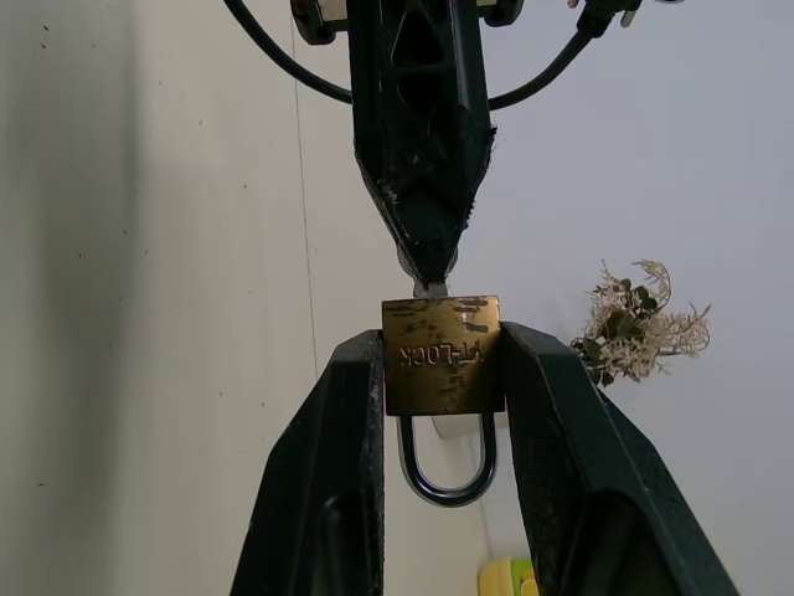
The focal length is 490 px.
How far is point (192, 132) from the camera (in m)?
0.26
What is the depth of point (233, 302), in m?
0.26
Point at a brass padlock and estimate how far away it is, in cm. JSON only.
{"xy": [442, 340], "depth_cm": 9.8}
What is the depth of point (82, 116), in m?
0.20
